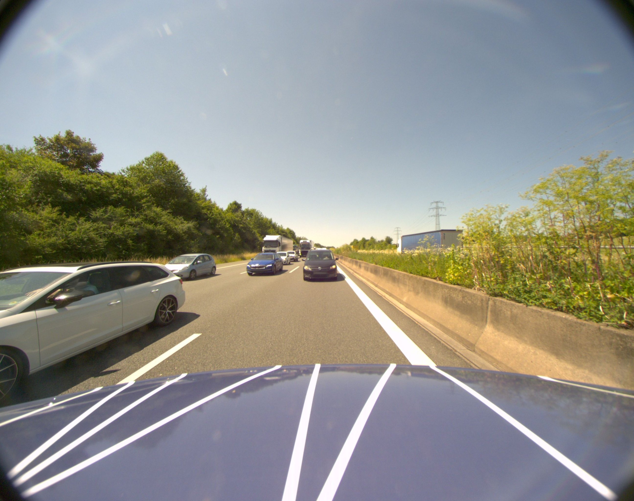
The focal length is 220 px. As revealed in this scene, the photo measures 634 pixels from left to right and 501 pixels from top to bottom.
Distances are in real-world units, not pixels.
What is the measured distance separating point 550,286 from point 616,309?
94cm

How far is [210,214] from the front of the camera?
36.4m

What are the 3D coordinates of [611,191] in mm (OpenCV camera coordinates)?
(2991, -630, 2272)

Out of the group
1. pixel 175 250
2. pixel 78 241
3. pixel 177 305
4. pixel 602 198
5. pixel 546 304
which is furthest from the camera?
pixel 175 250

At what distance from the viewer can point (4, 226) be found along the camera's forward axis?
37.1 ft

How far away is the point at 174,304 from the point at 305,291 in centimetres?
499

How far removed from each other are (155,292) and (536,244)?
6432 millimetres

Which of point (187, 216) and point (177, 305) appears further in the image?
point (187, 216)

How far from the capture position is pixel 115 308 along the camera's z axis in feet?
12.0

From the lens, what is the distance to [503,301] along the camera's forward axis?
3.24m

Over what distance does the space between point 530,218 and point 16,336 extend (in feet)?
20.0

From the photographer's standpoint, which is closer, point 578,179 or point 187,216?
point 578,179

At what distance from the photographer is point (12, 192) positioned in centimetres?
1199

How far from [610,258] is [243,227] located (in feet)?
191

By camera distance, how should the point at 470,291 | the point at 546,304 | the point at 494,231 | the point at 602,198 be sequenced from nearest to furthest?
the point at 602,198, the point at 546,304, the point at 494,231, the point at 470,291

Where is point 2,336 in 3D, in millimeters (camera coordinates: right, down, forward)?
(-3403, 901, 2403)

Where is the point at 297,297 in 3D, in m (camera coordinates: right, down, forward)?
(-0.74, 1.61, 7.99)

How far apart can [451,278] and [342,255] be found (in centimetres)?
2641

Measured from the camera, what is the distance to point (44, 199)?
55.3 ft

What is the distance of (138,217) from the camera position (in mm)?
21892

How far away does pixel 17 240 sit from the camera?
11.9 metres

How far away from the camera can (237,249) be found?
1869 inches

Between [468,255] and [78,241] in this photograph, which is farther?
[78,241]
